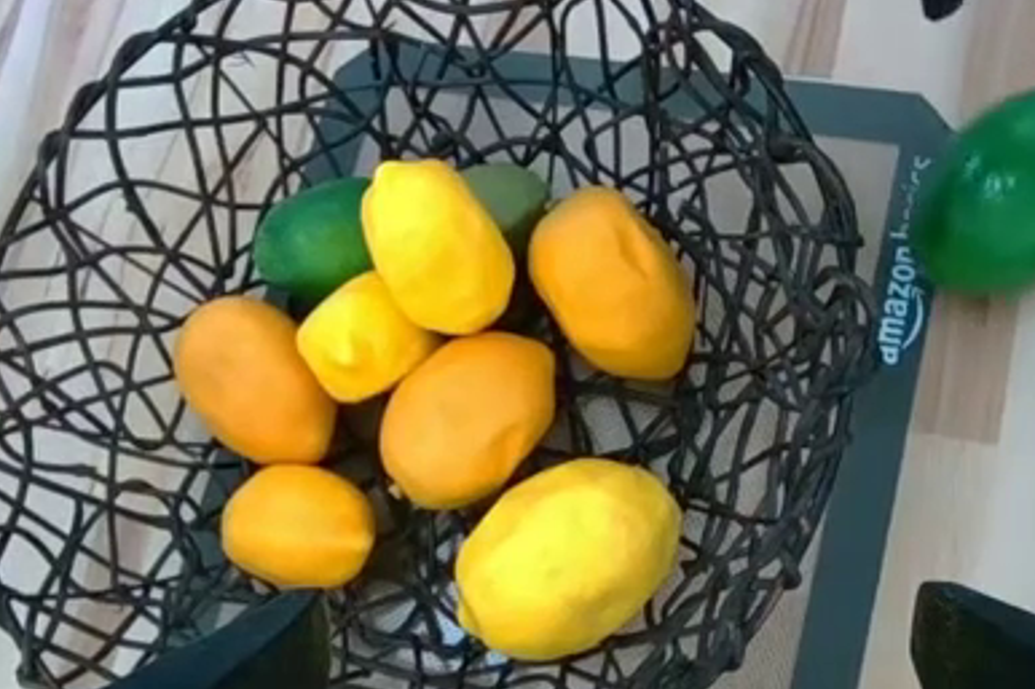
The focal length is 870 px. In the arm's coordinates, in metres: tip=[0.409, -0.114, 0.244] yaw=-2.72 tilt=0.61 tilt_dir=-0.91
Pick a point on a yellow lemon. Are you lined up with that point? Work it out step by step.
Yellow lemon: at (435, 239)
Spot straight below the gripper: (665, 662)
Gap right in the image: about -0.074 m
Gap up in the image: about 0.144 m
Image right, in the arm's axes = (cos(yaw), sin(yaw)) = (cos(-2.72), sin(-2.72)) = (-0.912, -0.409)
Image up, in the arm's axes = (-sin(yaw), cos(yaw)) = (0.409, -0.912)
Move = gap right * image right + gap up * image up = -0.074 * (-0.912, -0.409) + 0.144 * (0.409, -0.912) = (0.126, -0.101) m
New position = tip + move = (0.409, -0.114) + (0.126, -0.101) = (0.535, -0.215) m
Distance to move = sqrt(0.126^2 + (-0.101)^2) = 0.161 m
Lined up (within 0.02 m)? 0.161 >= 0.02, so no
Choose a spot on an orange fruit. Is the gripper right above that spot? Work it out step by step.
Orange fruit: at (256, 398)
Spot straight below the gripper: (665, 662)
Gap right in the image: about -0.157 m
Gap up in the image: about 0.103 m
Image right, in the arm's axes = (cos(yaw), sin(yaw)) = (cos(-2.72), sin(-2.72)) = (-0.912, -0.409)
Image up, in the arm's axes = (-sin(yaw), cos(yaw)) = (0.409, -0.912)
Move = gap right * image right + gap up * image up = -0.157 * (-0.912, -0.409) + 0.103 * (0.409, -0.912) = (0.185, -0.030) m
New position = tip + move = (0.409, -0.114) + (0.185, -0.030) = (0.594, -0.144) m
Distance to move = sqrt(0.185^2 + (-0.030)^2) = 0.187 m
Lined up (within 0.02 m)? 0.187 >= 0.02, so no
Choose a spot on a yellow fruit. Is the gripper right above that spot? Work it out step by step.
Yellow fruit: at (567, 561)
Spot straight below the gripper: (665, 662)
Gap right in the image: about -0.032 m
Gap up in the image: about 0.033 m
Image right, in the arm's axes = (cos(yaw), sin(yaw)) = (cos(-2.72), sin(-2.72)) = (-0.912, -0.409)
Image up, in the arm's axes = (-sin(yaw), cos(yaw)) = (0.409, -0.912)
Move = gap right * image right + gap up * image up = -0.032 * (-0.912, -0.409) + 0.033 * (0.409, -0.912) = (0.043, -0.017) m
New position = tip + move = (0.409, -0.114) + (0.043, -0.017) = (0.452, -0.131) m
Distance to move = sqrt(0.043^2 + (-0.017)^2) = 0.046 m
Lined up (within 0.02 m)? 0.046 >= 0.02, so no
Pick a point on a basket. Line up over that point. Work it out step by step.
Basket: at (591, 81)
Spot straight below the gripper: (665, 662)
Gap right in the image: about -0.027 m
Gap up in the image: about 0.267 m
Image right, in the arm's axes = (cos(yaw), sin(yaw)) = (cos(-2.72), sin(-2.72)) = (-0.912, -0.409)
Image up, in the arm's axes = (-sin(yaw), cos(yaw)) = (0.409, -0.912)
Move = gap right * image right + gap up * image up = -0.027 * (-0.912, -0.409) + 0.267 * (0.409, -0.912) = (0.134, -0.232) m
New position = tip + move = (0.409, -0.114) + (0.134, -0.232) = (0.543, -0.346) m
Distance to move = sqrt(0.134^2 + (-0.232)^2) = 0.268 m
Lined up to begin with (within 0.02 m)? 0.268 >= 0.02, so no
